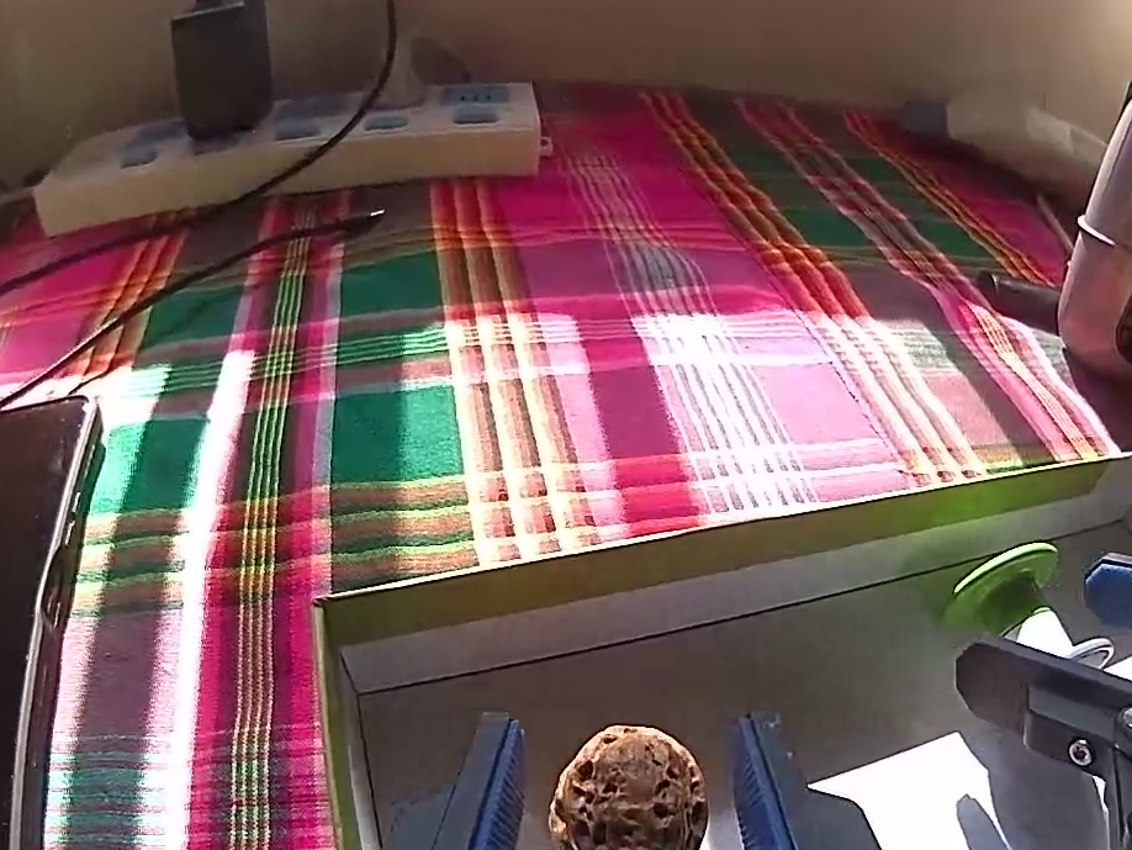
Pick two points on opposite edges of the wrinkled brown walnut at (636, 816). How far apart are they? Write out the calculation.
True size ≈ 2.7 cm
Edge pixels: (556, 785), (701, 842)
Size in the image = sqrt((701 - 556)^2 + (842 - 785)^2) = 156 px
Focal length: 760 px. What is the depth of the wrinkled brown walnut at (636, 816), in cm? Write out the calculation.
Depth = focal length * true size / size in the image = 760 * 2.7 / 156 = 13.2 cm
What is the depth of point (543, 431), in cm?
21.1
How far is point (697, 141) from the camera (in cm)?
37.6
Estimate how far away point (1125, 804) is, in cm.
9.4
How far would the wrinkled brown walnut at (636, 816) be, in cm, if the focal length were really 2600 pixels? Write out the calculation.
Depth = focal length * true size / size in the image = 2600 * 2.7 / 156 = 45.0 cm
